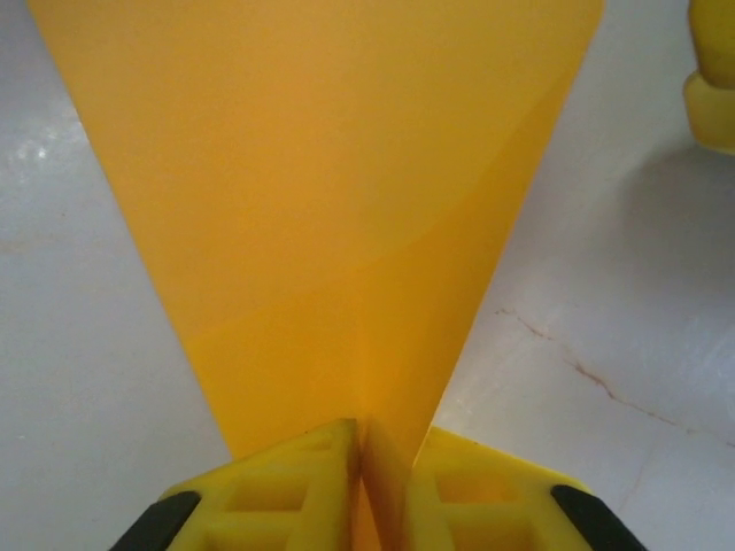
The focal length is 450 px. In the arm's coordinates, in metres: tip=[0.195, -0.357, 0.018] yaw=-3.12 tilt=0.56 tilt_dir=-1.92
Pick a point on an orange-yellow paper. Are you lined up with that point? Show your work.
Orange-yellow paper: pixel (319, 163)
Where the gripper would land: (375, 442)
Gap right in the picture ~ -0.012 m
Gap up in the picture ~ 0.058 m
Picture right, in the arm's axes = (cos(yaw), sin(yaw)) = (cos(-3.12), sin(-3.12)) = (-1.000, -0.022)
Picture up, in the arm's axes = (-sin(yaw), cos(yaw)) = (0.022, -1.000)
Move = gap right * picture right + gap up * picture up = -0.012 * (-1.000, -0.022) + 0.058 * (0.022, -1.000) = (0.013, -0.058) m
New position = tip + move = (0.195, -0.357) + (0.013, -0.058) = (0.208, -0.415) m
Distance to move = sqrt(0.013**2 + (-0.058)**2) = 0.059 m
Lined up (within 0.02 m)? 0.059 >= 0.02, so no
